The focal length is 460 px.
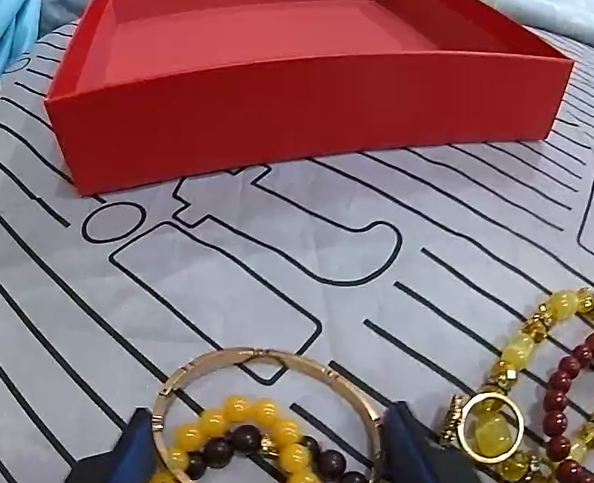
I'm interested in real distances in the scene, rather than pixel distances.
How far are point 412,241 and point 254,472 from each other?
10.0 cm

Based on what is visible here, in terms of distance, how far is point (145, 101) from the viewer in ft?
0.523

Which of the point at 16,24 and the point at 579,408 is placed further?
the point at 16,24

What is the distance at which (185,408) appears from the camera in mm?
121

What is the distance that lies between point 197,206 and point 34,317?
76mm

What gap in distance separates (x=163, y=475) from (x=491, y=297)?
121mm

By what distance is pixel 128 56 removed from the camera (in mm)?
280

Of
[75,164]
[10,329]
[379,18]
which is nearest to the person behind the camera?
[10,329]

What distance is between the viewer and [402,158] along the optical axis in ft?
0.667

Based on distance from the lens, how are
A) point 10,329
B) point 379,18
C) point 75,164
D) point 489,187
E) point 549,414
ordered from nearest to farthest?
point 549,414
point 10,329
point 75,164
point 489,187
point 379,18

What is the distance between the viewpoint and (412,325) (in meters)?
0.142

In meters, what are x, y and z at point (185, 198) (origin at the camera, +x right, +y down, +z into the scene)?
(-0.045, -0.018, 0.181)

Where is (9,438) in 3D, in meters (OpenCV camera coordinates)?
(-0.086, 0.057, 0.108)

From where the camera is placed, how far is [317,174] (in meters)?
0.192

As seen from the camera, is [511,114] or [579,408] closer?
[579,408]

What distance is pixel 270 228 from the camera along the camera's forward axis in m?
0.169

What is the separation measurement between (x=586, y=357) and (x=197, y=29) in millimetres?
321

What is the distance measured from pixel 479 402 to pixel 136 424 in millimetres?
94

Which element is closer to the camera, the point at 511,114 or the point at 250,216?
the point at 250,216

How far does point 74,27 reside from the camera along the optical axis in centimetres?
34.7

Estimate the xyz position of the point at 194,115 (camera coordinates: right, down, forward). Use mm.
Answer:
(-39, -49, 170)

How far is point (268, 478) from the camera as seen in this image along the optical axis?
10.8 cm

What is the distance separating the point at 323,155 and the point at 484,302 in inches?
3.74
